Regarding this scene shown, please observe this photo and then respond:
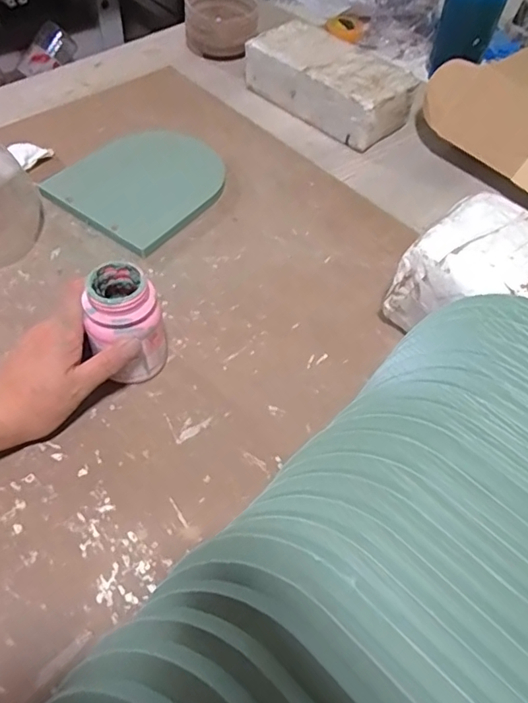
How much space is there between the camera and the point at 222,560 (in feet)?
0.85

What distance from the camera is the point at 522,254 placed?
1.263 ft

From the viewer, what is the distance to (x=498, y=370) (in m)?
0.32

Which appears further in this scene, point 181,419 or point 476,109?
point 476,109

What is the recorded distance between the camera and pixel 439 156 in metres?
0.64

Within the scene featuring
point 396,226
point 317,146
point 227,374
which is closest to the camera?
point 227,374

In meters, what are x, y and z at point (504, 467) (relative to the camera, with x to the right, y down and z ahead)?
(0.129, 0.062, 0.280)

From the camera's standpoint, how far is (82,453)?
0.39 meters

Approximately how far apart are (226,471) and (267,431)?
0.151 feet

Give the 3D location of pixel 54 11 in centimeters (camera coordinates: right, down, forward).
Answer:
(-58.8, -95.5, 146.0)

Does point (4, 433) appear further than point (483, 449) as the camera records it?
Yes

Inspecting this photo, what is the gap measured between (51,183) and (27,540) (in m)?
0.38

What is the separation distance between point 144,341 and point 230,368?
8.6cm

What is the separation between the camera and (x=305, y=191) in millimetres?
579

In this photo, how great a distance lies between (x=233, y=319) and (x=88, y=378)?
5.86 inches

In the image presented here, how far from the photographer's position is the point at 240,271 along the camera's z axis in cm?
50.4

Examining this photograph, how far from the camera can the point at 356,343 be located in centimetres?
46.5

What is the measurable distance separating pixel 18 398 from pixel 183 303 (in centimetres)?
17.2

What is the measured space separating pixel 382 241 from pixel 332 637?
404mm

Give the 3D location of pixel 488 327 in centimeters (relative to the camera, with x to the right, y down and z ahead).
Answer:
(14.7, -1.6, 33.9)

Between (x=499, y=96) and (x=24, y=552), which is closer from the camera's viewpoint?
(x=24, y=552)

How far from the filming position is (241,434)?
40.4 cm

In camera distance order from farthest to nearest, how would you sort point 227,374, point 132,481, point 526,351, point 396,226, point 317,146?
point 317,146
point 396,226
point 227,374
point 132,481
point 526,351
